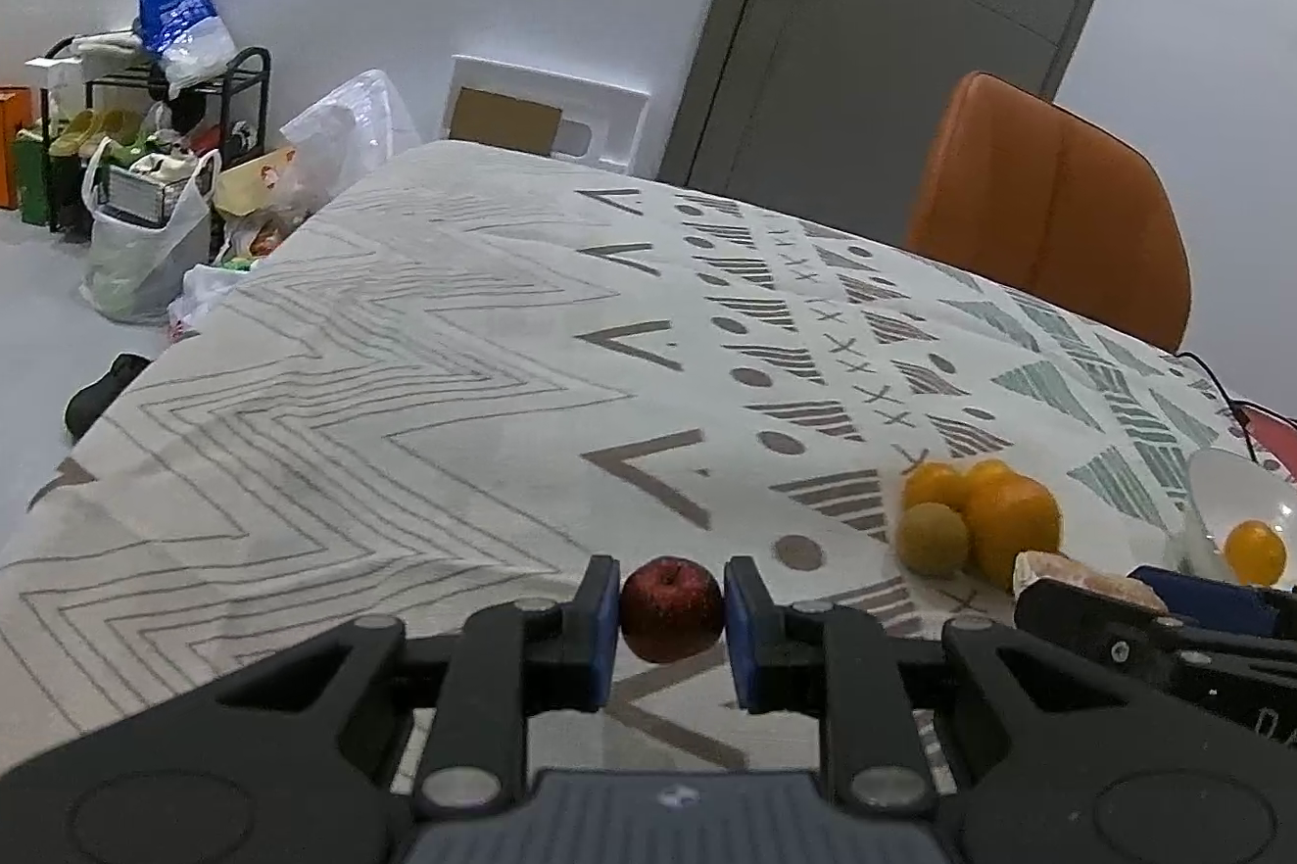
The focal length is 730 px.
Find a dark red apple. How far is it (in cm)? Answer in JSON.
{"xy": [672, 608], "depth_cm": 13.3}
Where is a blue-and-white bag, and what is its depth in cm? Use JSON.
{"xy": [178, 23], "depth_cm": 120.1}
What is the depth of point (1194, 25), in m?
1.084
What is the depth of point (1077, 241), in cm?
80.9
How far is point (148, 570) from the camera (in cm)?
15.2
